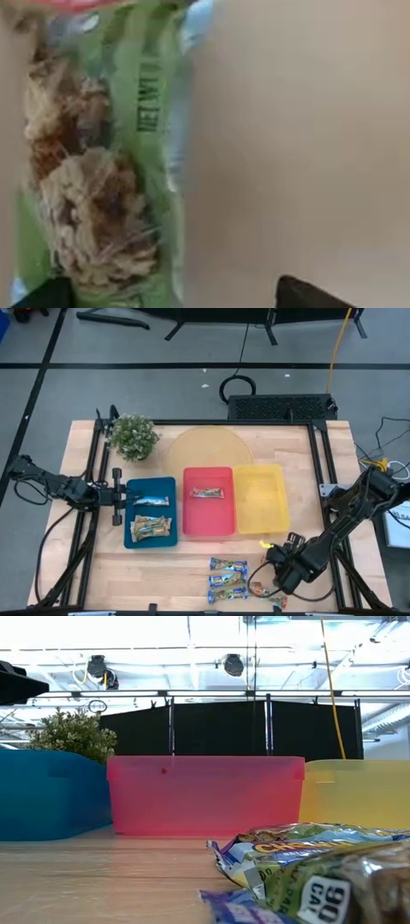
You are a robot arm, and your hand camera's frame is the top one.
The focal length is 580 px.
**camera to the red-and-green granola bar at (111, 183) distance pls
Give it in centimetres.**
About 9.8 centimetres.

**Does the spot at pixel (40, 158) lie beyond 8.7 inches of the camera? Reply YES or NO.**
NO.

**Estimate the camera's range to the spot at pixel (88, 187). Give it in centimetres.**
About 9.7 centimetres.

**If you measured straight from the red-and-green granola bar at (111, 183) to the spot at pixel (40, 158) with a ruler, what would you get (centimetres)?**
About 1.3 centimetres.

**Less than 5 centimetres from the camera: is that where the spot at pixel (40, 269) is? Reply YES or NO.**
NO.

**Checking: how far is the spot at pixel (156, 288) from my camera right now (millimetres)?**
About 100 millimetres.

